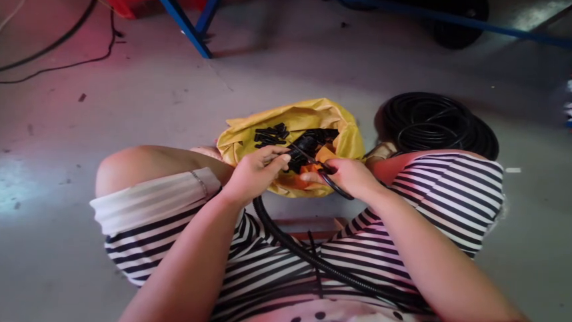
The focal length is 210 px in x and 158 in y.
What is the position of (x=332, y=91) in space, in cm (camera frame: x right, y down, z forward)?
(19.3, -38.2, 83.0)

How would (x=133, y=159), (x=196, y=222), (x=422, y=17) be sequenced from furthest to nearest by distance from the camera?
1. (x=422, y=17)
2. (x=133, y=159)
3. (x=196, y=222)

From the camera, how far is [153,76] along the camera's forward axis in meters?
0.876

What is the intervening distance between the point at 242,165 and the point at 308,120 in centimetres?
44.7

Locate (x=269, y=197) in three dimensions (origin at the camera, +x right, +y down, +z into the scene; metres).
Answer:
(-0.060, 0.187, 0.867)

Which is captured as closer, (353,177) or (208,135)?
(353,177)

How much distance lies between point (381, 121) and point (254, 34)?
0.724 meters

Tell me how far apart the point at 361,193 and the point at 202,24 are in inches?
36.15

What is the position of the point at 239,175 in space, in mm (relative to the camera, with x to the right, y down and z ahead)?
(-66, 27, 320)

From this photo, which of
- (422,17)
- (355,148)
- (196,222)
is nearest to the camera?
(196,222)

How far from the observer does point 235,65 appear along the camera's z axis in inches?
33.91

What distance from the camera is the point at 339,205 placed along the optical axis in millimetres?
826

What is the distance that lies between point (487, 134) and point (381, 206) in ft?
2.685

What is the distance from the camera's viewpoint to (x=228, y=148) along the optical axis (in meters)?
0.686

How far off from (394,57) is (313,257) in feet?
3.390

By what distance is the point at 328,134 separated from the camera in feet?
2.572

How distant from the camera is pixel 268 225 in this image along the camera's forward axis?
34.5 centimetres

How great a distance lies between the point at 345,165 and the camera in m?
0.351

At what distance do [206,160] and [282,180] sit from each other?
0.814ft

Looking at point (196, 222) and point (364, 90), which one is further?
point (364, 90)

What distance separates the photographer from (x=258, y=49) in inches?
33.74

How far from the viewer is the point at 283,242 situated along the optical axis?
33.4 cm

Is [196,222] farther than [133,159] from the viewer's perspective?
No
